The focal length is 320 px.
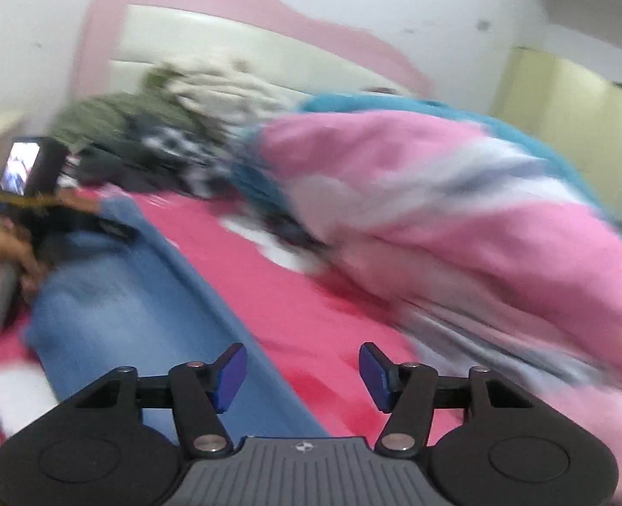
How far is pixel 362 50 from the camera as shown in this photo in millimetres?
1122

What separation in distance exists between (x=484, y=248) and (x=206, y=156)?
1.741 feet

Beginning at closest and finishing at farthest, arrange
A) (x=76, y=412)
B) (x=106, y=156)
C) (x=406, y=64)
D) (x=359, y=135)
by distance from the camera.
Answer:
(x=76, y=412) < (x=359, y=135) < (x=106, y=156) < (x=406, y=64)

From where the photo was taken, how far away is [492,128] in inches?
18.54

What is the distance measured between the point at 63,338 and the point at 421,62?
1687 mm

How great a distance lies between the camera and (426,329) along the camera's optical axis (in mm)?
400

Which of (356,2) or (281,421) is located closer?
(281,421)

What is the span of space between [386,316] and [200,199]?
0.386m

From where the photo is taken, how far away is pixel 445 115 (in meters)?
0.508

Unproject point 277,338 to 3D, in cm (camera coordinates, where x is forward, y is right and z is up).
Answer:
(33.8, -3.6, -9.2)

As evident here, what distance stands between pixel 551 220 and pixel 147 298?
0.443 m

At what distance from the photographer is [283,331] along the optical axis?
0.351 m

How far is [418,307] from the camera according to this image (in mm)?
416

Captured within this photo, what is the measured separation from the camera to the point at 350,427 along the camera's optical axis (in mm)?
267

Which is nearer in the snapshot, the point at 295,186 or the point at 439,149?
the point at 439,149

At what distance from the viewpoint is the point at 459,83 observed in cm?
151.0

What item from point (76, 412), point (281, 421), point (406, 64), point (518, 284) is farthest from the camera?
point (406, 64)

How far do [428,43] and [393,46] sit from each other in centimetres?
25.8

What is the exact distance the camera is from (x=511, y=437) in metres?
0.050

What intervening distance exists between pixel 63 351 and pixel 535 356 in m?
0.480

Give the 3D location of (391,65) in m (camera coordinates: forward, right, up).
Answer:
(1.219, 0.357, 0.828)

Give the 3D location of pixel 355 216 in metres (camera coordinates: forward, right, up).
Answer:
(0.415, 0.058, 0.048)

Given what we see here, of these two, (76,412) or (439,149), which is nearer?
(76,412)
